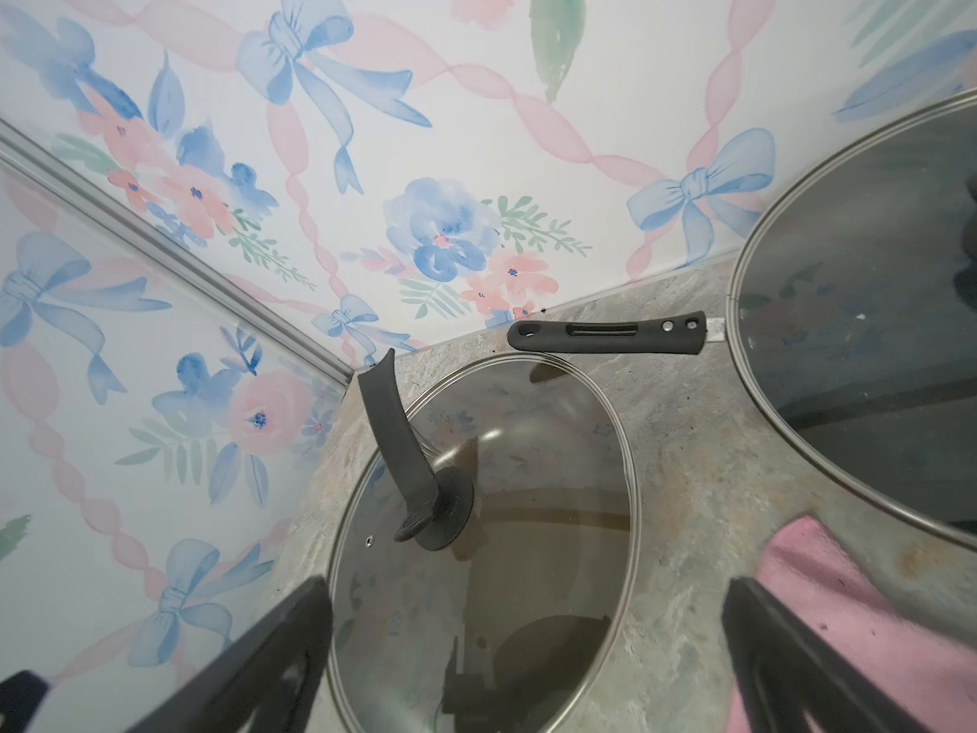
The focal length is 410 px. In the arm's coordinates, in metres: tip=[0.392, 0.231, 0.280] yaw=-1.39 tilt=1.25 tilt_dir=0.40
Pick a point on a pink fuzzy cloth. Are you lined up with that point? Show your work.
Pink fuzzy cloth: at (947, 683)
Where the gripper would land if lowered straight down: (765, 703)
Error right in the image ≈ 0.096 m
Error up in the image ≈ 0.006 m
Image right, in the arm's axes = (cos(yaw), sin(yaw)) = (cos(-1.39), sin(-1.39)) = (0.180, -0.984)
Image up, in the arm's axes = (-sin(yaw), cos(yaw)) = (0.984, 0.180)
Move = error right * image right + error up * image up = 0.096 * (0.180, -0.984) + 0.006 * (0.984, 0.180) = (0.023, -0.093) m
Goal = tip + move = (0.392, 0.231) + (0.023, -0.093) = (0.415, 0.138) m
Length of the move = sqrt(0.023^2 + (-0.093)^2) = 0.096 m
Lined up (within 0.02 m)? 0.096 >= 0.02, so no
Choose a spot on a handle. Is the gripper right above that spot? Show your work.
Handle: at (675, 334)
Where the gripper would land if lowered straight down: (765, 703)
Error right in the image ≈ 0.019 m (measured in the arm's xy plane; from this camera angle, the point appears left of the landing spot)
Error up in the image ≈ 0.226 m
Image right, in the arm's axes = (cos(yaw), sin(yaw)) = (cos(-1.39), sin(-1.39)) = (0.180, -0.984)
Image up, in the arm's axes = (-sin(yaw), cos(yaw)) = (0.984, 0.180)
Move = error right * image right + error up * image up = 0.019 * (0.180, -0.984) + 0.226 * (0.984, 0.180) = (0.226, 0.022) m
Goal = tip + move = (0.392, 0.231) + (0.226, 0.022) = (0.618, 0.253) m
Length of the move = sqrt(0.226^2 + 0.022^2) = 0.227 m
Lined up (within 0.02 m)? 0.227 >= 0.02, so no
